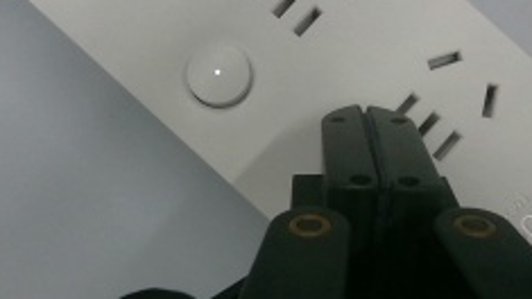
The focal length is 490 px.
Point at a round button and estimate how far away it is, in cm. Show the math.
Pixel: (218, 75)
Endpoints: (186, 75), (252, 75)
Apparent size = 252 − 186 = 66 px
Physical size ≈ 1.4 cm
Distance from the camera = focal length × physical size ÷ apparent size = 490 × 1.4 ÷ 66 = 10.4 cm
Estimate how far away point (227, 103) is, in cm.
10.8
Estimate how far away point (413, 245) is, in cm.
8.2
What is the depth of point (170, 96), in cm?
10.9
